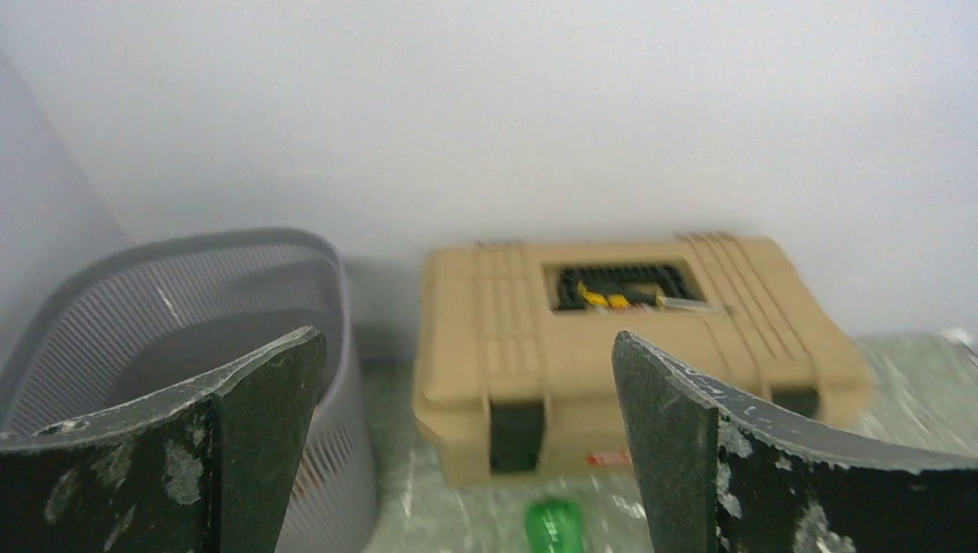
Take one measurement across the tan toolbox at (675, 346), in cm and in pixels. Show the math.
Real size ≈ 42.5 cm
Opposite edges: (415, 371), (840, 331)
Size in pixels = √((840 − 415)² + (371 − 331)²) = 427 px
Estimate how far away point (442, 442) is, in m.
0.456
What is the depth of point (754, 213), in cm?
60.2
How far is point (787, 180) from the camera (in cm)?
57.2
